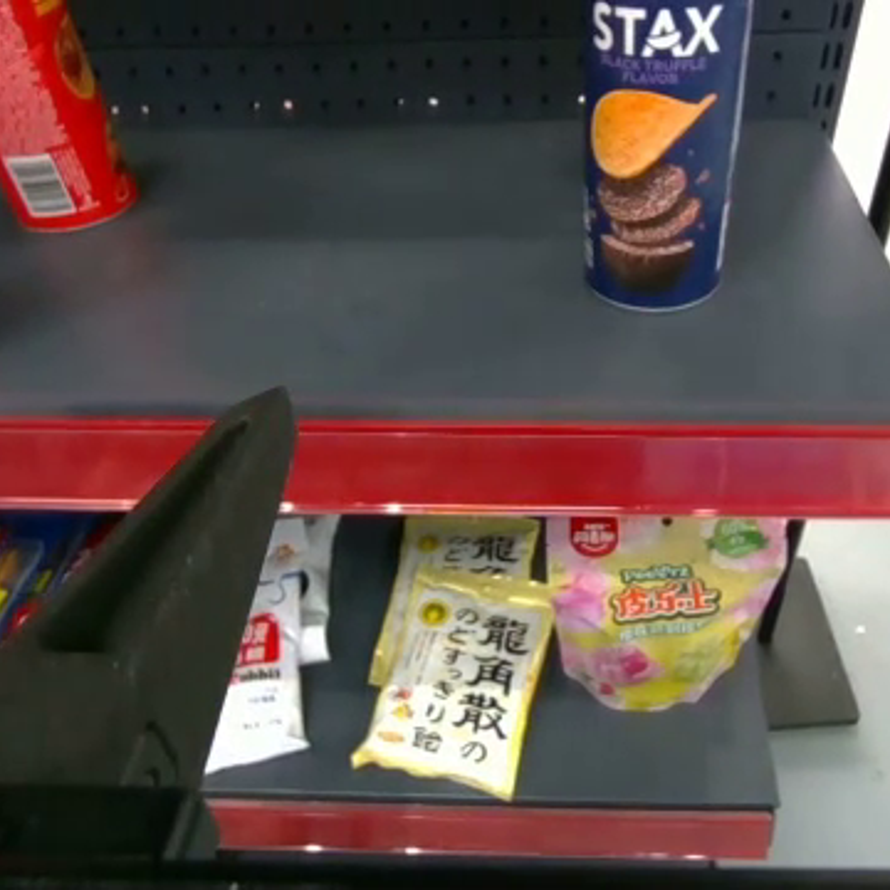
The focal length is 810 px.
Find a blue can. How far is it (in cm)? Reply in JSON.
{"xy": [671, 48], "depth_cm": 30.1}
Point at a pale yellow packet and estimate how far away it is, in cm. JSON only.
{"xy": [446, 733], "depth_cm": 66.9}
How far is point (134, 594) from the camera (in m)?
0.084
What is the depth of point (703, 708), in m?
0.726
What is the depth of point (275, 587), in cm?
71.6
